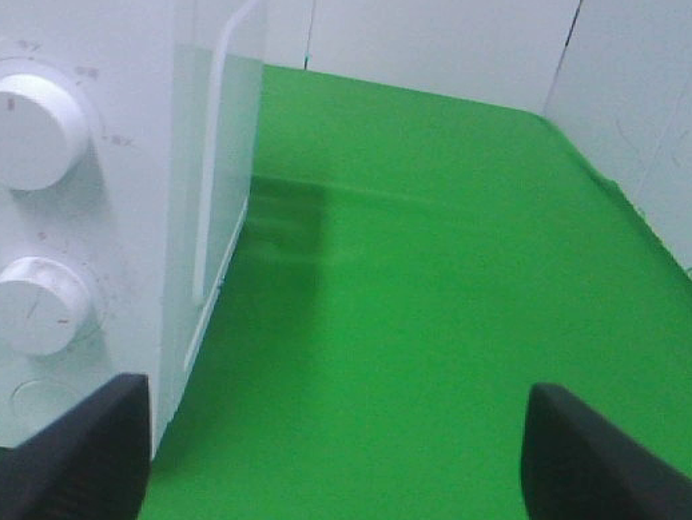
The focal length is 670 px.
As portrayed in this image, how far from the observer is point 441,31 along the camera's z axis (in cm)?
101.3

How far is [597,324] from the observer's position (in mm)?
544

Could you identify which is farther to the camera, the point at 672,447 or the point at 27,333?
the point at 672,447

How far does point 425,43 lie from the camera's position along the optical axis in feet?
3.361

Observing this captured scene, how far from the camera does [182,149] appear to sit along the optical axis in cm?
26.6

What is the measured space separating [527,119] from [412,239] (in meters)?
0.517

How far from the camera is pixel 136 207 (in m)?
0.255

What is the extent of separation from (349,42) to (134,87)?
0.849m

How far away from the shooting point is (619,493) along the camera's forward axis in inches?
3.54

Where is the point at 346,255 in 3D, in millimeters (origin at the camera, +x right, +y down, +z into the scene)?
(1, -3, 568)

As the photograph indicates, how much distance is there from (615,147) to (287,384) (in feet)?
1.880

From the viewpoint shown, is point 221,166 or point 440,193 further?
point 440,193

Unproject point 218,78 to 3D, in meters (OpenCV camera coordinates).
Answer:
(-0.060, -0.085, 0.311)

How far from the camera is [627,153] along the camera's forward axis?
77.6 centimetres

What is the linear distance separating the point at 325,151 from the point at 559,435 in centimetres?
67.6

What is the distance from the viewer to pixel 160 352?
11.59 inches

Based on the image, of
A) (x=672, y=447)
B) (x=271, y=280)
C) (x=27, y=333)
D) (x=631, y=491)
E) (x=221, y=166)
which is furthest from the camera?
(x=271, y=280)

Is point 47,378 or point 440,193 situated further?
point 440,193

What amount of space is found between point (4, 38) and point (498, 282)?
0.437 meters

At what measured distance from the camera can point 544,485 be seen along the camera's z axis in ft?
0.370

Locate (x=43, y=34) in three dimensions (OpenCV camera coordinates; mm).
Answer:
(-101, -75, 223)

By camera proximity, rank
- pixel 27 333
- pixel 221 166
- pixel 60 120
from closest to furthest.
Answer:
pixel 60 120 → pixel 27 333 → pixel 221 166

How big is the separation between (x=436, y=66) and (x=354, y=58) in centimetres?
12.8
